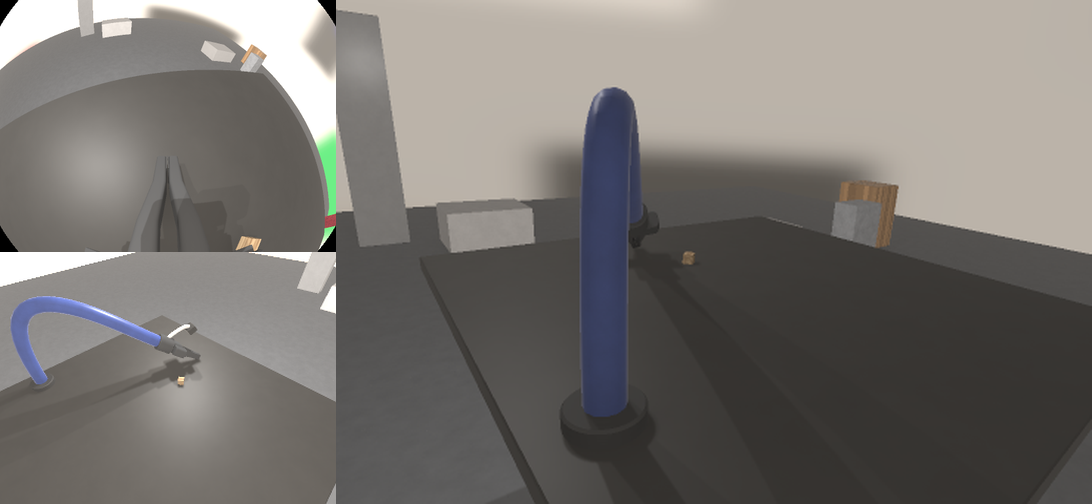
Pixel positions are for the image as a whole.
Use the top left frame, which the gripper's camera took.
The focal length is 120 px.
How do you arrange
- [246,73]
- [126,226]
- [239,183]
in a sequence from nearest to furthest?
[126,226] < [239,183] < [246,73]

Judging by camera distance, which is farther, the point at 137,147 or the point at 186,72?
the point at 186,72

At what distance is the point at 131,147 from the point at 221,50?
7.086 feet

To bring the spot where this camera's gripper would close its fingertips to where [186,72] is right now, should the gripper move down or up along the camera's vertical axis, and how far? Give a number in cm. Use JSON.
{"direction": "up", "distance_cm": 15.0}

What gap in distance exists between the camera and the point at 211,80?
0.239m

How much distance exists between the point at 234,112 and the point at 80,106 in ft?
0.854

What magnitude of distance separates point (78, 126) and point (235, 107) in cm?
26.6

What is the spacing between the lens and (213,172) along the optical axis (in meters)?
0.138

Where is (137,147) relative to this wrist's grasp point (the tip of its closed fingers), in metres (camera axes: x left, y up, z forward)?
(0.036, 0.015, 0.017)

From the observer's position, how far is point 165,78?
8.21 inches

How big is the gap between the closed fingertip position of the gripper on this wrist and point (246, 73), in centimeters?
39.8

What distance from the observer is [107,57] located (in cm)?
127.5

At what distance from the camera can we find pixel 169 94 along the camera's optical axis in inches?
7.43

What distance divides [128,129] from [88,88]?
0.108 m

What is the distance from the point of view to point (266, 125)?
21.2 cm

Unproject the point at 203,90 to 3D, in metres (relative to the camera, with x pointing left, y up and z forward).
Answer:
(-0.065, 0.065, 0.213)

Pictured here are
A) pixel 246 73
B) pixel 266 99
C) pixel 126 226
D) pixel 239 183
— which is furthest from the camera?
pixel 246 73

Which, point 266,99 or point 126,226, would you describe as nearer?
point 126,226

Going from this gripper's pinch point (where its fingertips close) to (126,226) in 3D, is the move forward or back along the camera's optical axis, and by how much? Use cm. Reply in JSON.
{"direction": "back", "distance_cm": 3.0}

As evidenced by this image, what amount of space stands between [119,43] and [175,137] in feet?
6.783

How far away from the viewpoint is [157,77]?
0.205 meters

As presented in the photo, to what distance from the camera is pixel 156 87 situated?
192 mm

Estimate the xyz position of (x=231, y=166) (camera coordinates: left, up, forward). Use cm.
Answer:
(-8.8, -5.6, 14.7)

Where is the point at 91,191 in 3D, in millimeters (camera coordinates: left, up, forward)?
(82, -70, 99)

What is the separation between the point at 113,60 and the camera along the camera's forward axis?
1.251 meters

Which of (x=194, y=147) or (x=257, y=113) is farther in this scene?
(x=257, y=113)

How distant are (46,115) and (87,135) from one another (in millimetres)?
99
